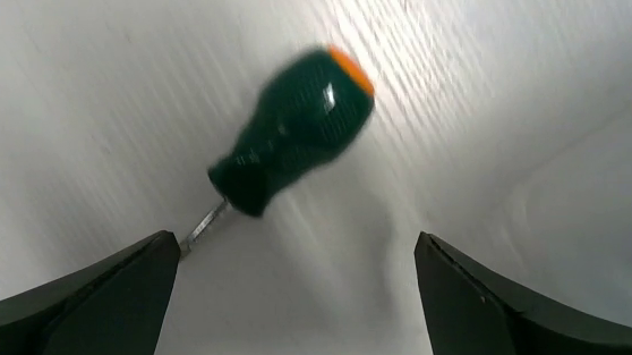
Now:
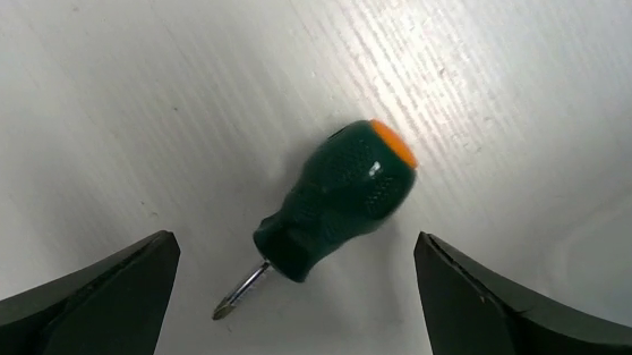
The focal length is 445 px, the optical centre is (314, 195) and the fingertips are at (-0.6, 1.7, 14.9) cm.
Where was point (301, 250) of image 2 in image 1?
[258, 184]
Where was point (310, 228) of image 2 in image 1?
[266, 161]
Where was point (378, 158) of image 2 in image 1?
[335, 83]
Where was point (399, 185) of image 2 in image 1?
[356, 112]
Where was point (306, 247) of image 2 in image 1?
[263, 181]
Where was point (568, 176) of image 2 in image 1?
[530, 118]
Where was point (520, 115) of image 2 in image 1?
[484, 53]
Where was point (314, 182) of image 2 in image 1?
[269, 113]
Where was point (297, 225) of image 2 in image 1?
[253, 159]
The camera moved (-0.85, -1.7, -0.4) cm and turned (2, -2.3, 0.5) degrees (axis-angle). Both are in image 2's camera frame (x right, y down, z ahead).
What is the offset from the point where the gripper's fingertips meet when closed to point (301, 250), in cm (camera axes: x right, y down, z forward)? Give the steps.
In image 1: (258, 184)
Lens distortion: small
With the camera's turn undone = (258, 184) rotated by (-2, 2.3, -0.5) degrees = (276, 200)
Shift in y = 200 - 250 = -50 px
Pixels from centre = 200 - 195 = 5 px
Depth = (focal length × move down - pixels from centre × move ahead) / shift = (445 × (-1.7) - 5 × (-0.4)) / (-50) = (-756.5 - (-2)) / (-50) = -754.5 / (-50) = 15.1 cm
Right of the camera = (x - centre x) × depth / focal length = (301 - 314) × 15.1 / 445 = -0.4 cm
Down from the camera = (y - centre y) × depth / focal length = (250 - 195) × 15.1 / 445 = 1.9 cm
From the fingertips = (right, down, depth) - fingertips = (-0.4, 1.9, 15.1) - (-0.6, 1.7, 14.9) = (0.2, 0.2, 0.2) cm
Is that point where the fingertips would close? yes
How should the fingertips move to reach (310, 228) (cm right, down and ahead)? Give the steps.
In image 1: (266, 161)
Lens distortion: small
With the camera's turn undone = (266, 161) rotated by (-2, 2.3, -0.5) degrees = (284, 177)
Shift in y = 177 - 228 = -51 px
Pixels from centre = 177 - 195 = -18 px
Depth = (focal length × move down - pixels from centre × move ahead) / shift = (445 × (-1.7) - (-18) × (-0.4)) / (-51) = (-756.5 - 7.2) / (-51) = -763.7 / (-51) = 15.0 cm
Right of the camera = (x - centre x) × depth / focal length = (310 - 314) × 15.0 / 445 = -0.1 cm
Down from the camera = (y - centre y) × depth / focal length = (228 - 195) × 15.0 / 445 = 1.1 cm
From the fingertips = (right, down, depth) - fingertips = (-0.1, 1.1, 15.0) - (-0.6, 1.7, 14.9) = (0.5, -0.6, 0.1) cm
Is that point where the fingertips would close? yes
